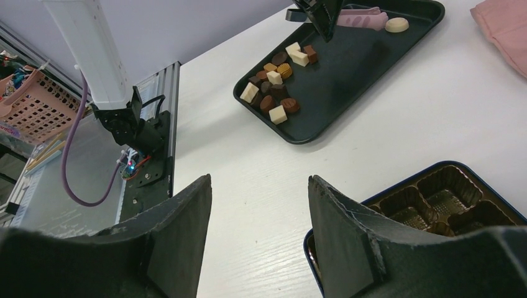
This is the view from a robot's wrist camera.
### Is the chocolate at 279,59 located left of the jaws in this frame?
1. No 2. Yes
1.

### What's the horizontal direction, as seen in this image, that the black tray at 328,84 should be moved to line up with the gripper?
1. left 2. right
1.

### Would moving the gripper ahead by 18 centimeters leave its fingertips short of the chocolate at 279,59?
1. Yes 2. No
1.

